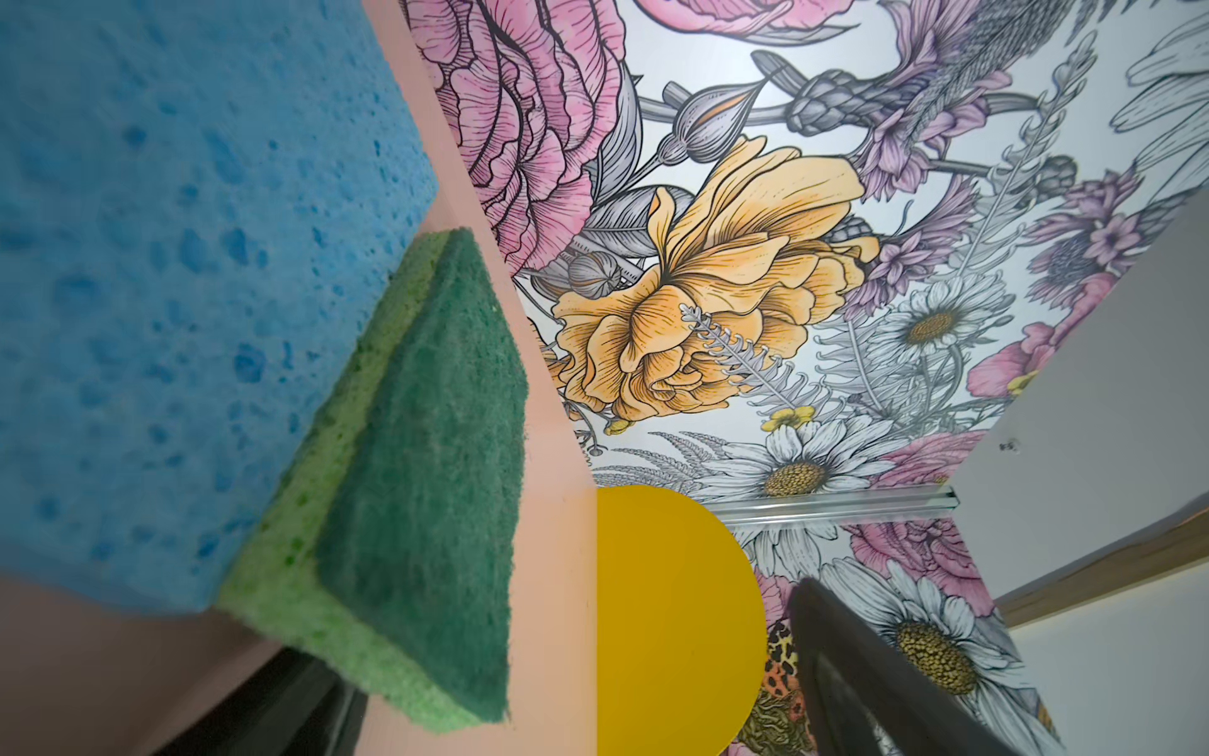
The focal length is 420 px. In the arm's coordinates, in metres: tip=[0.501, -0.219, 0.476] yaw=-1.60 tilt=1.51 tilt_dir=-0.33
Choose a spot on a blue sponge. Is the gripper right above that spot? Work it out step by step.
Blue sponge: at (164, 295)
Going straight down, the gripper lands at: (420, 623)
Gap right in the picture ≈ -0.078 m
Gap up in the picture ≈ 0.016 m
Picture right, in the arm's axes = (cos(yaw), sin(yaw)) = (cos(-1.60), sin(-1.60)) = (-0.029, -1.000)
Picture up, in the arm's axes = (-sin(yaw), cos(yaw)) = (1.000, -0.029)
Move = gap right * picture right + gap up * picture up = -0.078 * (-0.029, -1.000) + 0.016 * (1.000, -0.029) = (0.018, 0.078) m
New position = tip + move = (0.501, -0.219) + (0.018, 0.078) = (0.519, -0.141) m
Length of the move = sqrt(0.018^2 + 0.078^2) = 0.080 m
Lined up (within 0.02 m)? 0.080 >= 0.02, so no
